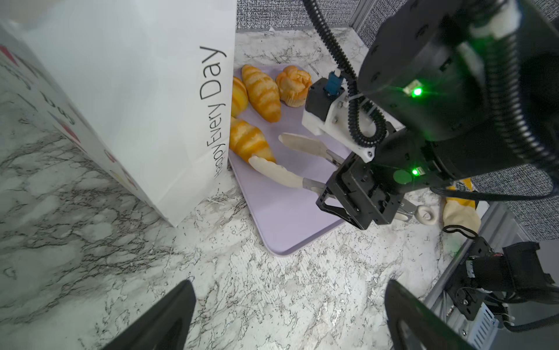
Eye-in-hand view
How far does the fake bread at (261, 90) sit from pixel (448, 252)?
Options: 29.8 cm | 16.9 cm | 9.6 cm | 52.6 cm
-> 52.6 cm
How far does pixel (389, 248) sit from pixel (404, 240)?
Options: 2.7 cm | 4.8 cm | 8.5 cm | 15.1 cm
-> 4.8 cm
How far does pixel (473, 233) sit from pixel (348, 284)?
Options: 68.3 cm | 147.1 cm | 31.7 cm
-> 31.7 cm
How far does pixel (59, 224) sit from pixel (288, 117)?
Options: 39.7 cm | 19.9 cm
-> 39.7 cm
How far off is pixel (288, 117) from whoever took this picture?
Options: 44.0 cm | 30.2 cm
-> 44.0 cm
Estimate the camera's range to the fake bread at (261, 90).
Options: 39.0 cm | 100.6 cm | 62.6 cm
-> 39.0 cm
